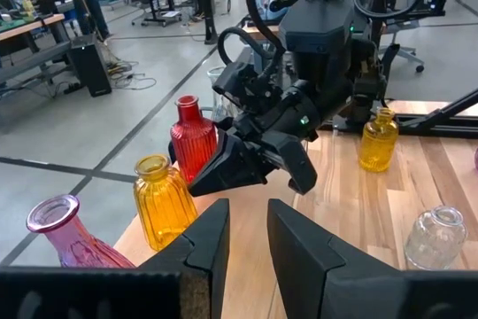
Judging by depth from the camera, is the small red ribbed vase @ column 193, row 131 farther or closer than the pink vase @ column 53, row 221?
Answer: farther
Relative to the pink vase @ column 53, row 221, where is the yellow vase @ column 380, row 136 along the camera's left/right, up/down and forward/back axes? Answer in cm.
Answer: right by 42.4 cm, up by 9.2 cm, forward by 37.6 cm
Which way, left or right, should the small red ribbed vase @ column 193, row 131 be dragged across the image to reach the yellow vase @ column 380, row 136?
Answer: right
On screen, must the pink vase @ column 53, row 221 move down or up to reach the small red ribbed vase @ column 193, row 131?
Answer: up
